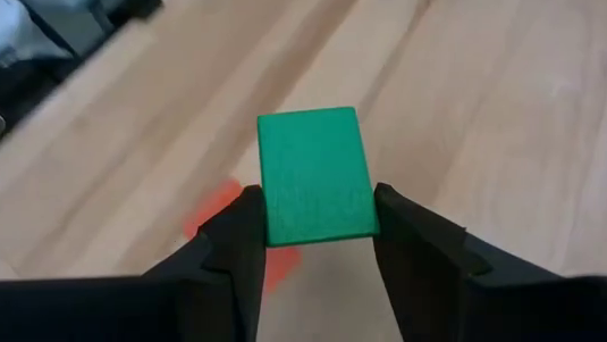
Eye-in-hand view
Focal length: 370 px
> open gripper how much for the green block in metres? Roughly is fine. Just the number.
0.03
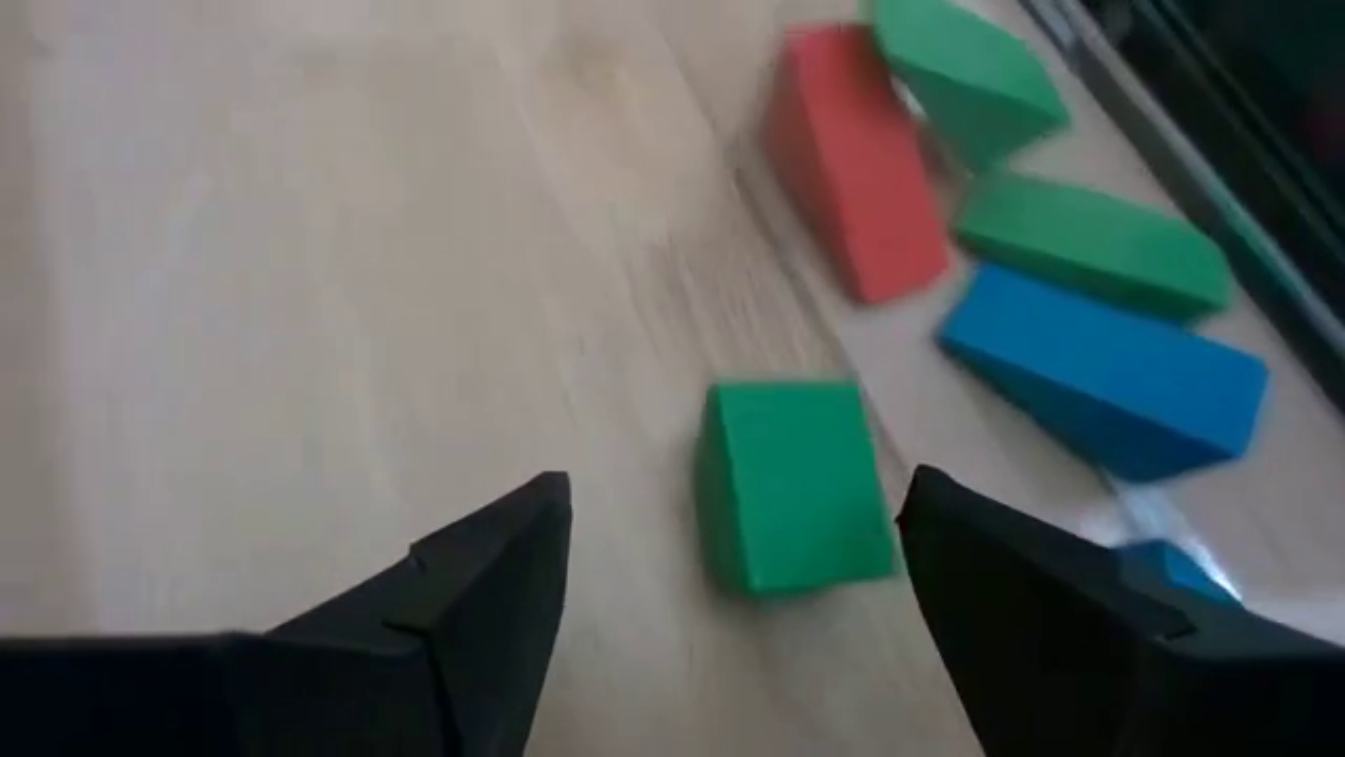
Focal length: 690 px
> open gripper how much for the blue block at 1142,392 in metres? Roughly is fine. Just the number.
0.03
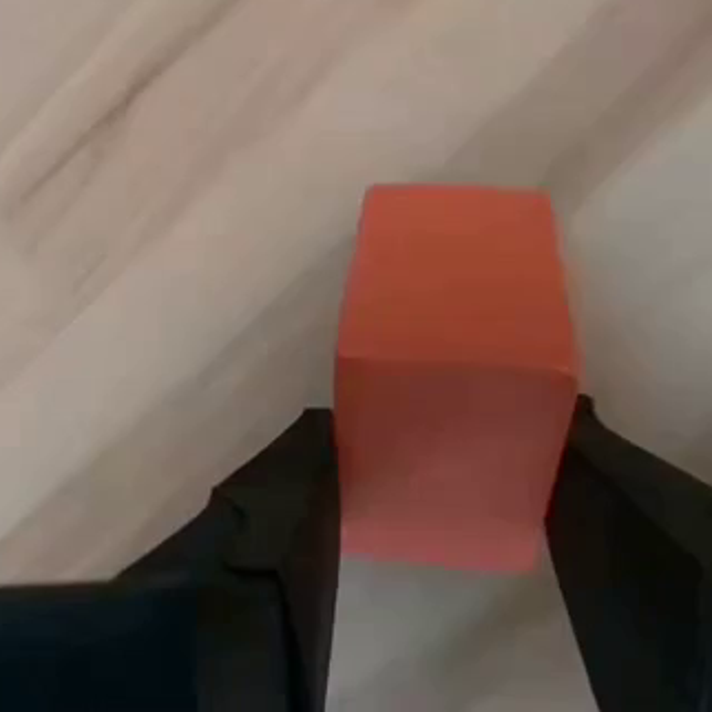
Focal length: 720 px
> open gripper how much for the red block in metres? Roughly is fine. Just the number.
0.03
